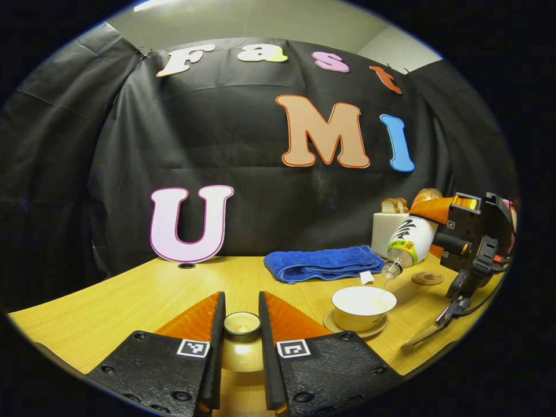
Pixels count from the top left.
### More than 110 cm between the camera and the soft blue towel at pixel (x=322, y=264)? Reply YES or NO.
NO.

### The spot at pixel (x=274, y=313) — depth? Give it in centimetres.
10.4 cm.

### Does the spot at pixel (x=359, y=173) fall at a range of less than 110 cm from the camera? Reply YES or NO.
YES.

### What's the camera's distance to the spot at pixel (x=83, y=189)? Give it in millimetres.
331 mm.

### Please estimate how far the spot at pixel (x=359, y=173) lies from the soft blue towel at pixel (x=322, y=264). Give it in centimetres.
39.7 cm.

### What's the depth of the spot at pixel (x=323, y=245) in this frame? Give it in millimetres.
654 mm.

